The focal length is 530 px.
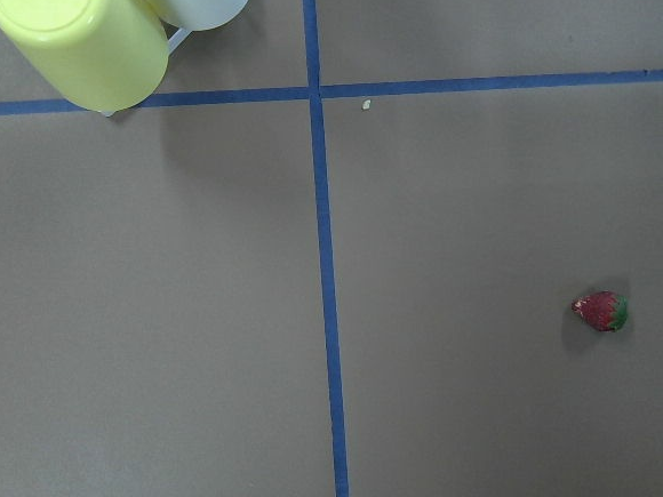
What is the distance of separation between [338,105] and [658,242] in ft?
0.91

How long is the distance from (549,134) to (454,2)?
0.13 metres

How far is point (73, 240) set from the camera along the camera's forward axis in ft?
1.32

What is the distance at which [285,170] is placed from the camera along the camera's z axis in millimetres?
407

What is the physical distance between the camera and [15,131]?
401mm

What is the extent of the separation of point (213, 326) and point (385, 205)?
161 mm

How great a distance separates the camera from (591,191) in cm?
41.5

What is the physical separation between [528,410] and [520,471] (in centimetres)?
4.7

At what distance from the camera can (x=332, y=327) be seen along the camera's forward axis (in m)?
0.41

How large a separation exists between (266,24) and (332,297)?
0.22 m

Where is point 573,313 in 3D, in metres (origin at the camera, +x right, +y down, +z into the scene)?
(0.190, 0.051, 0.414)

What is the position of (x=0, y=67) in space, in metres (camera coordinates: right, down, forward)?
(-0.247, -0.135, 0.400)

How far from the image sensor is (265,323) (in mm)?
406

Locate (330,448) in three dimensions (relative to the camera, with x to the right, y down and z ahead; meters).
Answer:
(0.000, 0.153, 0.407)

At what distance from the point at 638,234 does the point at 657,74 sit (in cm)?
13.0

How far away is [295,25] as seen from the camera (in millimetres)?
408

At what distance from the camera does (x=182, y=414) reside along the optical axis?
40.4cm

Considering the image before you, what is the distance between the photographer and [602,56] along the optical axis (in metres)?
0.42
